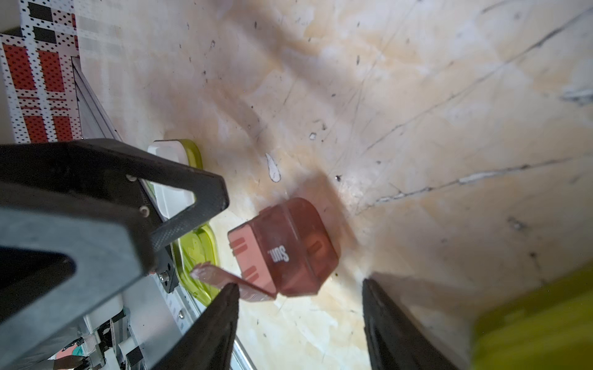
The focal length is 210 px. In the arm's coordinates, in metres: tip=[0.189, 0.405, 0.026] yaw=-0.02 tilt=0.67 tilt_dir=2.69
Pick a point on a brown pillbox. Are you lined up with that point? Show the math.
Brown pillbox: pixel (288, 250)
Going straight down, the gripper lands at: (299, 300)
Offset right in the picture ≈ -0.004 m
Offset up in the picture ≈ 0.023 m
Picture right, in the arm's axes = (cos(yaw), sin(yaw)) = (cos(-0.02), sin(-0.02)) = (1.000, -0.020)
Picture up, in the arm's axes = (-sin(yaw), cos(yaw)) = (0.020, 1.000)
Move = offset right × picture right + offset up × picture up = -0.004 × (1.000, -0.020) + 0.023 × (0.020, 1.000) = (-0.004, 0.023) m
Goal = tip + move = (0.189, 0.405) + (-0.004, 0.023) = (0.185, 0.428) m
Length of the move = √((-0.004)² + 0.023²) = 0.023 m
Lined up (within 0.02 m)? 0.023 ≥ 0.02, so no
